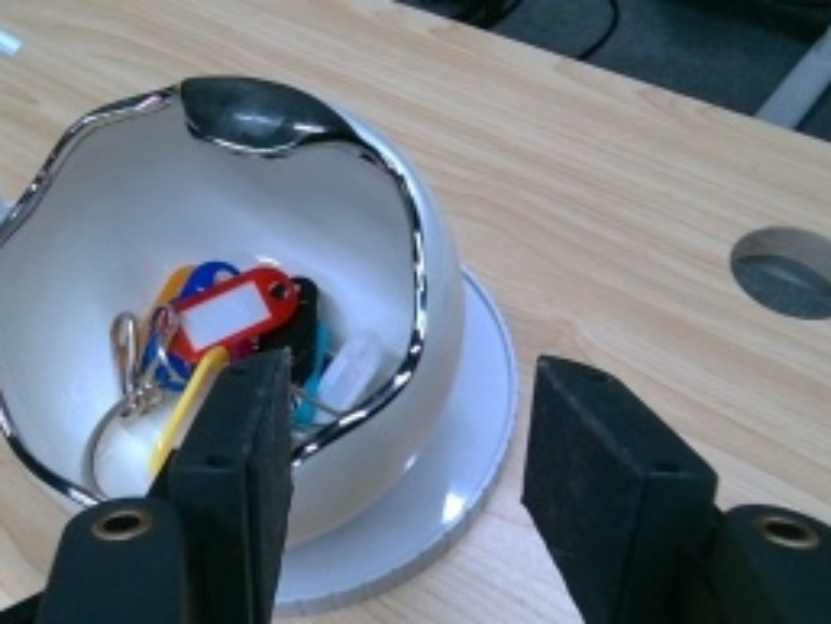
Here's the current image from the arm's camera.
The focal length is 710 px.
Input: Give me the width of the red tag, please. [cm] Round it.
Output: 2
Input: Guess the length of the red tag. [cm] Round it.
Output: 4
